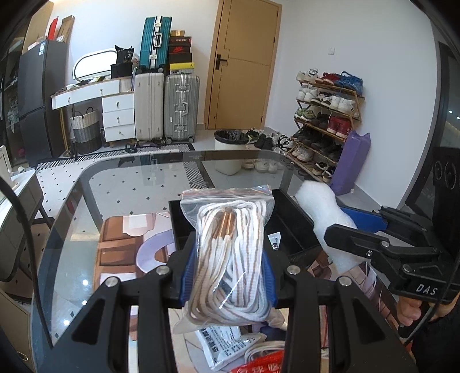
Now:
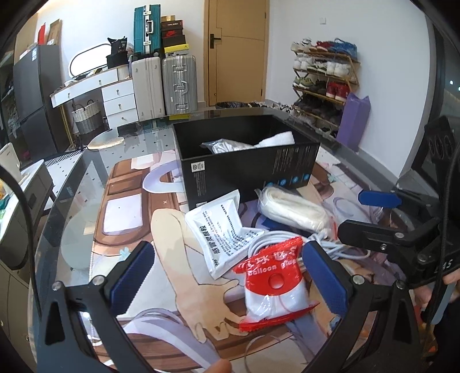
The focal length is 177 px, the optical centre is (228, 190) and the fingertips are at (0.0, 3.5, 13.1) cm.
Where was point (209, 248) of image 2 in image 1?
[209, 347]
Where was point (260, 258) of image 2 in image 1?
[256, 368]
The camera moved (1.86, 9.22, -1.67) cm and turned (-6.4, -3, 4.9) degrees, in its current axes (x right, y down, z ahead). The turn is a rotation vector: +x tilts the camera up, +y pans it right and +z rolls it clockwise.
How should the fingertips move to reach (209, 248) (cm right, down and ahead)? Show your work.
In image 1: (209, 347)
Lens distortion: too large to triangulate
Estimated depth ≈ 16.0 cm
Right of the camera ≈ -1.8 cm
Down from the camera ≈ 5.4 cm
From the fingertips = (right, down, depth) − fingertips = (-1.8, 5.4, 16.0) − (0.0, 3.5, 13.1) = (-1.8, 1.9, 2.9) cm
Between the fingers? no
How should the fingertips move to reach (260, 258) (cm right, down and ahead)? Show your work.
In image 1: (256, 368)
Lens distortion: too large to triangulate
Estimated depth ≈ 12.7 cm
Right of the camera ≈ 2.4 cm
Down from the camera ≈ 5.2 cm
From the fingertips = (right, down, depth) − fingertips = (2.4, 5.2, 12.7) − (0.0, 3.5, 13.1) = (2.4, 1.7, -0.4) cm
Between the fingers? maybe
